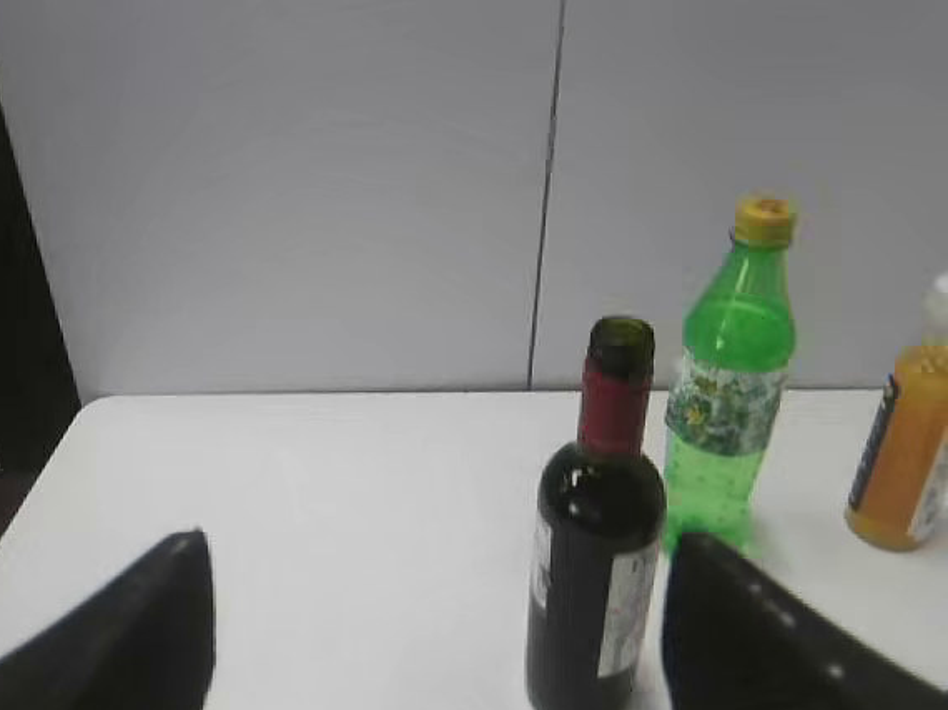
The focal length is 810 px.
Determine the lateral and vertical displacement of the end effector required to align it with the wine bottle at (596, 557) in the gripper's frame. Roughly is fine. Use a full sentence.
The gripper should go 75 mm to the right and 133 mm down.
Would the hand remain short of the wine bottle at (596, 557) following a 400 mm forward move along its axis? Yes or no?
no
